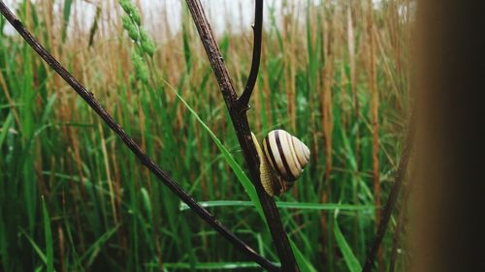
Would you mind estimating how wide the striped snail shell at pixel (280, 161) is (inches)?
about 0.8 in
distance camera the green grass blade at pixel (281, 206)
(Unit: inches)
about 12.1 in
